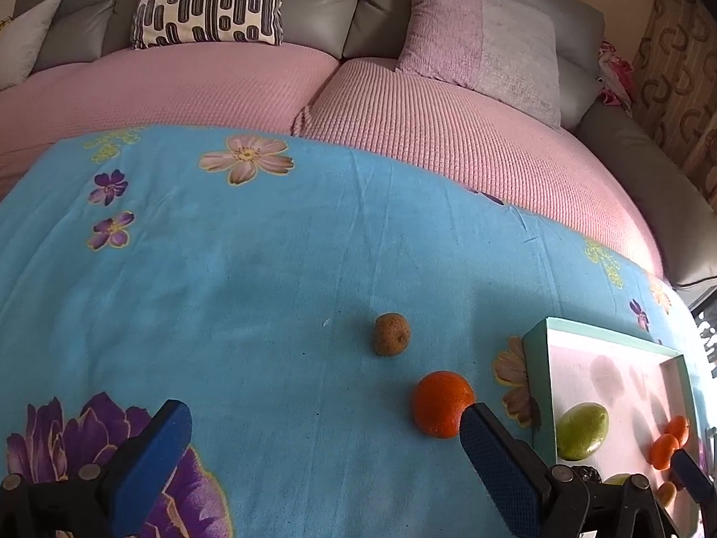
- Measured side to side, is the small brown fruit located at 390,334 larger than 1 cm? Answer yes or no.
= Yes.
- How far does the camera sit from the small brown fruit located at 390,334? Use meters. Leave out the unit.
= 0.188
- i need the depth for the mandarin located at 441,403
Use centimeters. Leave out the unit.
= 15.8
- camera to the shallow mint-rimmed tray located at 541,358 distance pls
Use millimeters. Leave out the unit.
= 186
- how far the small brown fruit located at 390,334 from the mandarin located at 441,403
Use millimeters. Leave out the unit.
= 51
